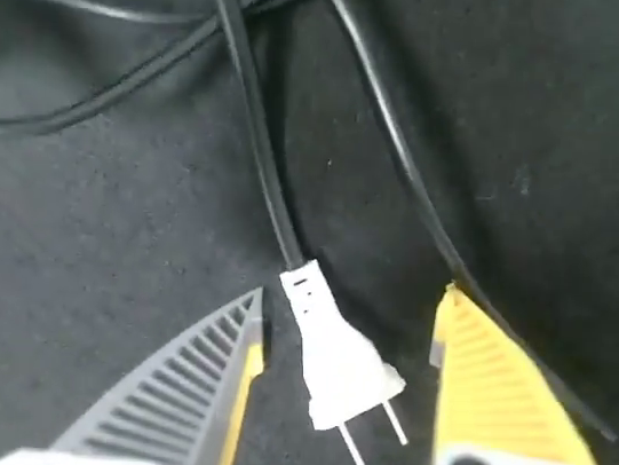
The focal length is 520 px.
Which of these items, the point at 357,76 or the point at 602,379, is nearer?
the point at 357,76

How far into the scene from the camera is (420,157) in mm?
118

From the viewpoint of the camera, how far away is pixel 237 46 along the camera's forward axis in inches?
4.30

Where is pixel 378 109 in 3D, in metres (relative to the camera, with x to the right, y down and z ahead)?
(0.015, -0.026, 0.111)

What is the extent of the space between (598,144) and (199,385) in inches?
3.86

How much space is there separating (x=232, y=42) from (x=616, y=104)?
83mm

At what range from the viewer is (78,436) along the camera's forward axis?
7.9 centimetres

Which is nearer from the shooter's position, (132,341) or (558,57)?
(558,57)

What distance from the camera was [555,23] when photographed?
0.358ft

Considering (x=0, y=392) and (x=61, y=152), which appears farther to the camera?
(x=0, y=392)

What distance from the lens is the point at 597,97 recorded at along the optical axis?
11.3 centimetres

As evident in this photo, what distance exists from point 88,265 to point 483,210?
0.096 m

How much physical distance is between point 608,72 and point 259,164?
7.7 centimetres

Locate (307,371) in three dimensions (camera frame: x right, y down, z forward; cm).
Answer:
(-0.1, 3.3, 12.5)

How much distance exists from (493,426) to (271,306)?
62 millimetres

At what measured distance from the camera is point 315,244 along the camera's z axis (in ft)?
0.411

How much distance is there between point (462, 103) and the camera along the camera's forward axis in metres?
0.114

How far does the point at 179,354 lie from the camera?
0.099 metres

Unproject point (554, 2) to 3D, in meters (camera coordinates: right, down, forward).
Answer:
(0.050, -0.047, 0.108)

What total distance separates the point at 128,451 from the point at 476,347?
0.215ft

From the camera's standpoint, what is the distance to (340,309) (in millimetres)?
131
